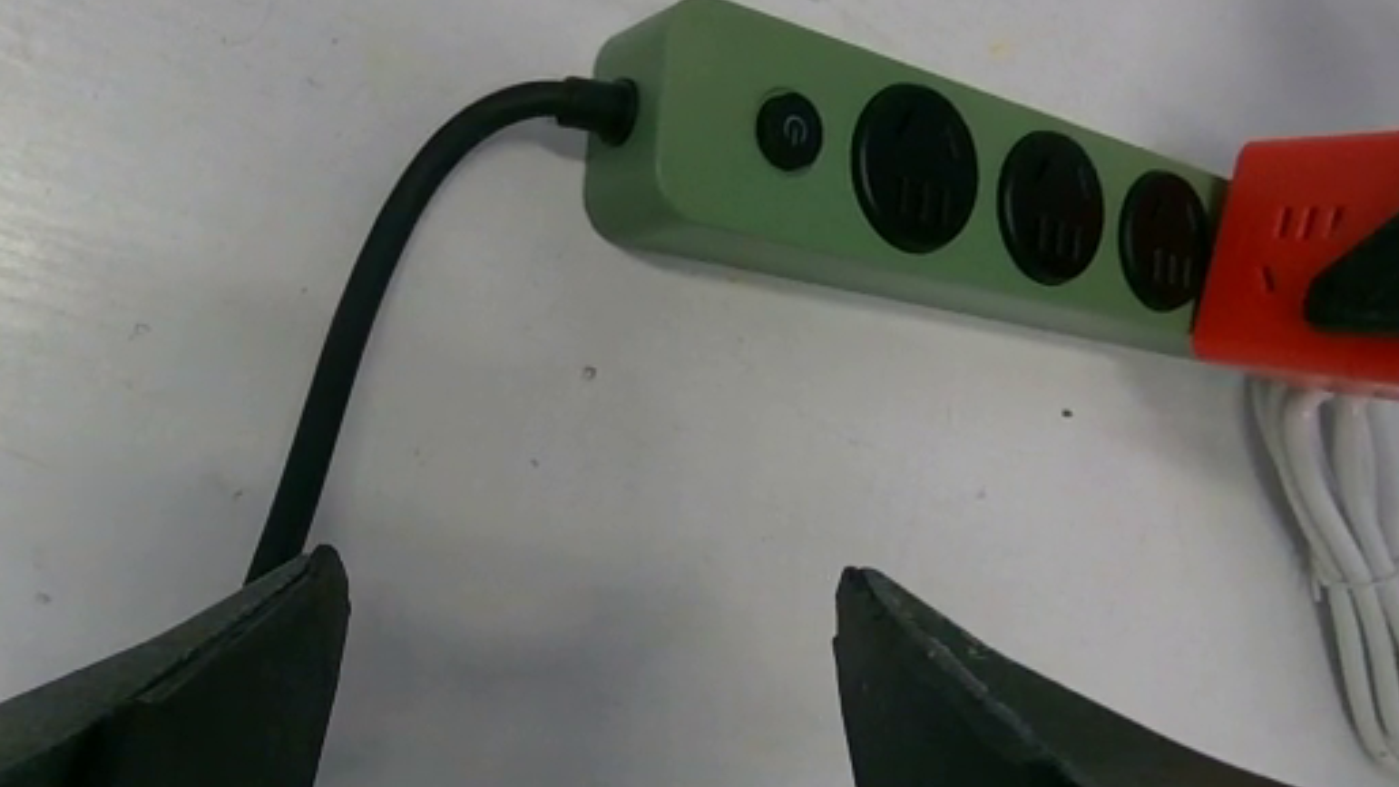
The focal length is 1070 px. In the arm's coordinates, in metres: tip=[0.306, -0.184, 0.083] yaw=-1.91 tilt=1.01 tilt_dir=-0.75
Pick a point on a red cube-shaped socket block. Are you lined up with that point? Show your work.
Red cube-shaped socket block: at (1307, 194)
Going straight down, the gripper lands at: (408, 548)
Offset right in the image ≈ 0.209 m
Offset up in the image ≈ 0.087 m
Image right, in the arm's axes = (cos(yaw), sin(yaw)) = (cos(-1.91), sin(-1.91)) = (-0.333, -0.943)
Image up, in the arm's axes = (-sin(yaw), cos(yaw)) = (0.943, -0.333)
Move = offset right × image right + offset up × image up = 0.209 × (-0.333, -0.943) + 0.087 × (0.943, -0.333) = (0.012, -0.226) m
New position = tip + move = (0.306, -0.184) + (0.012, -0.226) = (0.318, -0.410) m
Length of the move = √(0.012² + (-0.226)²) = 0.226 m
Lined up (within 0.02 m)? 0.226 ≥ 0.02, so no
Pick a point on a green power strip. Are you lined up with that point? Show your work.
Green power strip: at (793, 153)
Going straight down, the gripper lands at: (408, 548)
Offset right in the image ≈ 0.067 m
Offset up in the image ≈ 0.080 m
Image right, in the arm's axes = (cos(yaw), sin(yaw)) = (cos(-1.91), sin(-1.91)) = (-0.333, -0.943)
Image up, in the arm's axes = (-sin(yaw), cos(yaw)) = (0.943, -0.333)
Move = offset right × image right + offset up × image up = 0.067 × (-0.333, -0.943) + 0.080 × (0.943, -0.333) = (0.053, -0.090) m
New position = tip + move = (0.306, -0.184) + (0.053, -0.090) = (0.359, -0.274) m
Length of the move = √(0.053² + (-0.090)²) = 0.104 m
Lined up (within 0.02 m)? 0.104 ≥ 0.02, so no
